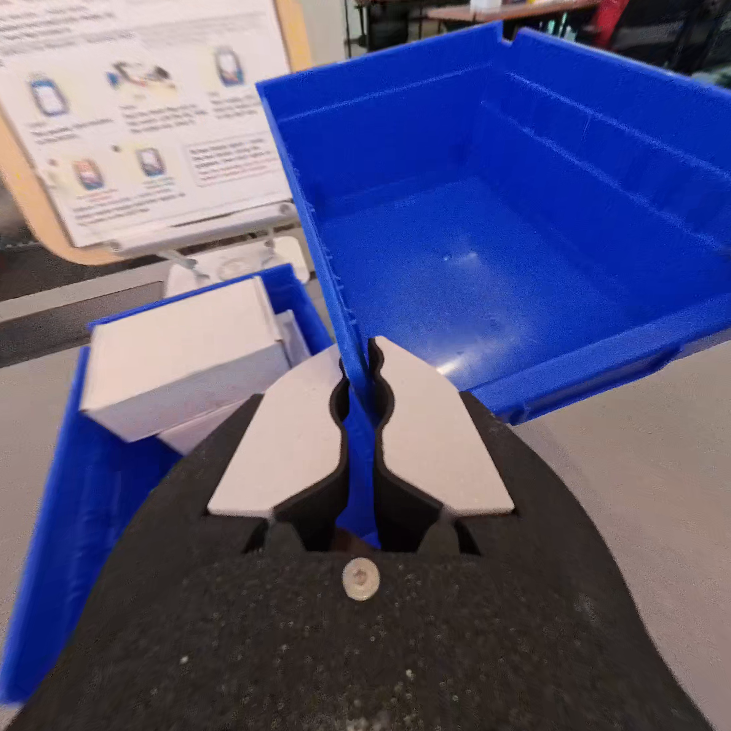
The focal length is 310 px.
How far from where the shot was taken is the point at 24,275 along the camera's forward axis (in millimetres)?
1795

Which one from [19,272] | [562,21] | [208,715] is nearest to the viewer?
[208,715]

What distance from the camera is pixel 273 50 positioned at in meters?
0.335

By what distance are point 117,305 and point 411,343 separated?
513 mm

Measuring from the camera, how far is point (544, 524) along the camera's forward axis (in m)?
0.060

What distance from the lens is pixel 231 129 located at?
1.133 ft

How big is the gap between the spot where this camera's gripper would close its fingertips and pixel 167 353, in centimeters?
20.5

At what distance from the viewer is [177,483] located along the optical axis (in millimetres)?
68

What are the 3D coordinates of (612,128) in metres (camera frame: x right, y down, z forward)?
(0.156, -0.149, 0.193)

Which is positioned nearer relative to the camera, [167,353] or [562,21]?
[167,353]

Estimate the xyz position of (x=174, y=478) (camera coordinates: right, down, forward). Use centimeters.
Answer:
(-4.3, 2.5, 6.9)

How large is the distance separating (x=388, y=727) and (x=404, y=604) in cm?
1.2

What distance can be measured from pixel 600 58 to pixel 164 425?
0.411 m

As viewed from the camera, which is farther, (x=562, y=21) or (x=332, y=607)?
(x=562, y=21)

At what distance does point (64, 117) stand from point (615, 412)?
0.634 m

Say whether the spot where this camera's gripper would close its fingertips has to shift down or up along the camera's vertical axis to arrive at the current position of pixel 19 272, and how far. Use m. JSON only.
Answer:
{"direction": "up", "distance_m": 0.547}

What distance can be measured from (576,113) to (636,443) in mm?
285

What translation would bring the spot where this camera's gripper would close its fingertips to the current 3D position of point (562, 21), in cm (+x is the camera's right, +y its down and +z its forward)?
(142.1, -247.6, 207.1)

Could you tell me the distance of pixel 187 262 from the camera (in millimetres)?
493

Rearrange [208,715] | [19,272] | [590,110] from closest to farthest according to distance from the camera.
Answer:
[208,715]
[590,110]
[19,272]

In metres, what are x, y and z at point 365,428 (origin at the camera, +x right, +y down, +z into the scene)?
(0.000, 0.050, 0.245)

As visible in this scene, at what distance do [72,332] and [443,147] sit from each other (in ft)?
1.841

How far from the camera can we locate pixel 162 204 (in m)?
0.348

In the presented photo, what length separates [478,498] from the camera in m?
0.065

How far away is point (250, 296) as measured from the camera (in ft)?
0.984

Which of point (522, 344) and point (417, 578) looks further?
point (522, 344)

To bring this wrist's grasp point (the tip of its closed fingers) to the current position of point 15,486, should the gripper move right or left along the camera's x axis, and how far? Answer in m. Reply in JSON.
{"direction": "left", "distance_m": 0.356}
